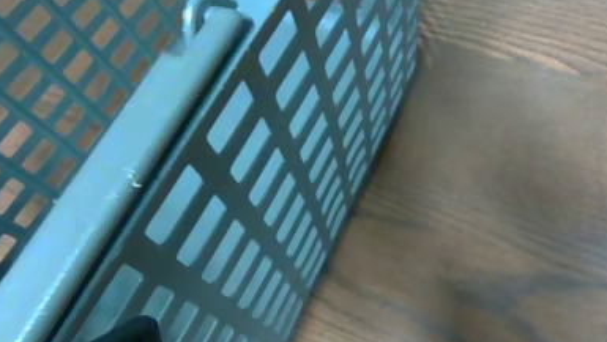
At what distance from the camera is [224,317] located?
0.234m

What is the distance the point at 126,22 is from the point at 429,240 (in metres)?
0.308

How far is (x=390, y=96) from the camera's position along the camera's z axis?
1.255 ft

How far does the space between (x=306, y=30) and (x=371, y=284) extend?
229 mm

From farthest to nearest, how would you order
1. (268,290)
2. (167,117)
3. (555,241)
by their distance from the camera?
1. (555,241)
2. (268,290)
3. (167,117)

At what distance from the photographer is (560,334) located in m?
0.327

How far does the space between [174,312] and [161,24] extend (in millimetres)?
355

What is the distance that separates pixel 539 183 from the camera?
1.252 feet

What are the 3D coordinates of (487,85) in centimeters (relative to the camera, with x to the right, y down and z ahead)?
(16.6, -7.6, 44.0)

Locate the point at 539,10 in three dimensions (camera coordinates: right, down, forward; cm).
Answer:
(23.0, -15.7, 46.7)

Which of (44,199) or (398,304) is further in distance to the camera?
(44,199)

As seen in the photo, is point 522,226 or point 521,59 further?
point 521,59

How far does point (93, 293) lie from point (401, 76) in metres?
0.310

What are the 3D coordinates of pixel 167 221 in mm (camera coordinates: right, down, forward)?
(-41, 16, 168)

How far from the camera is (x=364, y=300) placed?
14.80 inches

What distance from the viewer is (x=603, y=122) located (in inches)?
15.46

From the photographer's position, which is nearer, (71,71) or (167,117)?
(167,117)

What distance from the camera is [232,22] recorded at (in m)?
0.147

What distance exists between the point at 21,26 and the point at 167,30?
0.134 meters

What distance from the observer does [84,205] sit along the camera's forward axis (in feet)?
0.408

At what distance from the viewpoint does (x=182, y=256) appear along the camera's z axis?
18.3 centimetres

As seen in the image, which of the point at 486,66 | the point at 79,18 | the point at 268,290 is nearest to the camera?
the point at 268,290

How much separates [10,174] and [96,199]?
32.4cm
